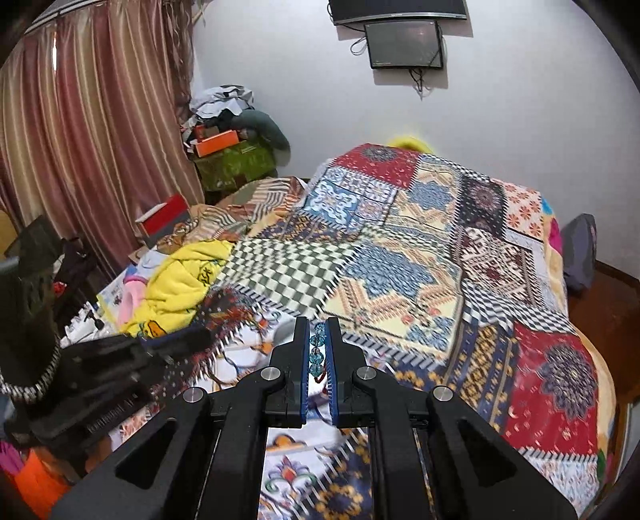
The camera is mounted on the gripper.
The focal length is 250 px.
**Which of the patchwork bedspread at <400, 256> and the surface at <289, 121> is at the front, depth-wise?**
The patchwork bedspread at <400, 256>

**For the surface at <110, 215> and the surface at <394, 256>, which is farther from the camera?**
The surface at <110, 215>

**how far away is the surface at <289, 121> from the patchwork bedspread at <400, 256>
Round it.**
154 cm

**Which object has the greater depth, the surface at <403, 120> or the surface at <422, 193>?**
The surface at <403, 120>

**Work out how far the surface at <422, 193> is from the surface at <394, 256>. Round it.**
34 cm

